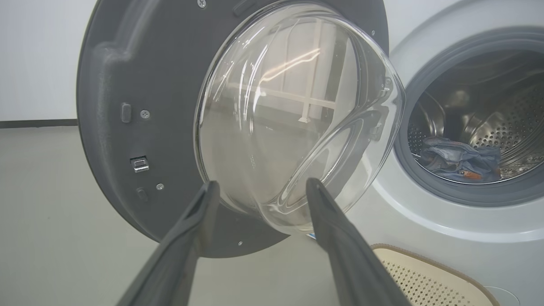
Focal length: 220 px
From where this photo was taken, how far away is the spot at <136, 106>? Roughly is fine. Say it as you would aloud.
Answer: one hundred eighty-one millimetres
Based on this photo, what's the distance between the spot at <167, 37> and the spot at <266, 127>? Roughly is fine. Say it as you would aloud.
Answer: one hundred fifteen millimetres
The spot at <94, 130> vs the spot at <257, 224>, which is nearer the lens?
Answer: the spot at <94, 130>
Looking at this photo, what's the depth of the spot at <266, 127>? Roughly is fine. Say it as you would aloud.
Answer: two hundred nineteen millimetres
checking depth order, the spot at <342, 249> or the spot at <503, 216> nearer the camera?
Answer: the spot at <342, 249>
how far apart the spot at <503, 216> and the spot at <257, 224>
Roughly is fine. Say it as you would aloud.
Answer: four hundred ninety-four millimetres
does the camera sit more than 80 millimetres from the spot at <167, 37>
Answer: yes
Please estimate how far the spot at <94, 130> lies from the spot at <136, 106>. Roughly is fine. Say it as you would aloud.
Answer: forty millimetres
